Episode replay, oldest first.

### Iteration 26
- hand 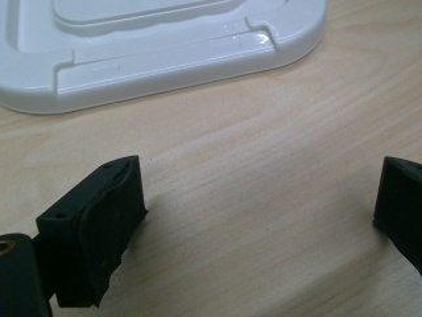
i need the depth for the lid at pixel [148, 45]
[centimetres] 13.5 cm
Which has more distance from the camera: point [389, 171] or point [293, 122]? point [293, 122]

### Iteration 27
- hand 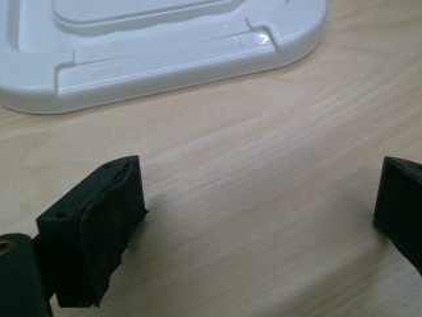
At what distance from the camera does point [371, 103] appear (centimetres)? 12.0 cm
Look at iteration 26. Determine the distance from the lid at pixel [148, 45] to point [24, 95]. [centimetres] 5.5 cm
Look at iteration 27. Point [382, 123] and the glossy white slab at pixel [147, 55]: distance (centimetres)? 10.6 cm
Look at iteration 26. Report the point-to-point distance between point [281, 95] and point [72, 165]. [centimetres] 9.1 cm
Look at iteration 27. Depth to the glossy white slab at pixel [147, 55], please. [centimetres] 12.8 cm
